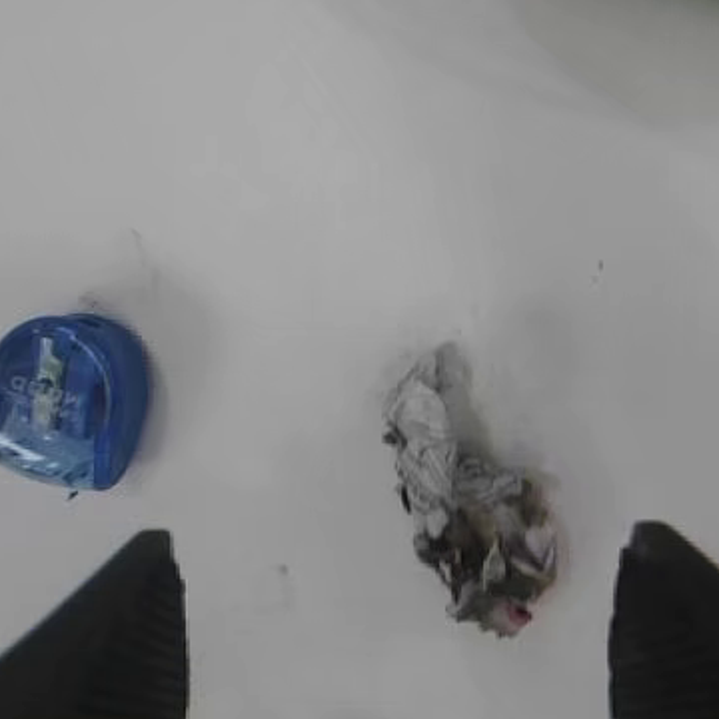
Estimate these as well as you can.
Input: which direction does the blue pencil sharpener @ x=62, y=398 have to move sideways to be centered in the pic?
Output: right
Input: Would advancing the gripper 20 cm along its pointing direction leave the fingertips short of the point level with the blue pencil sharpener @ x=62, y=398? True or false?
Output: False.
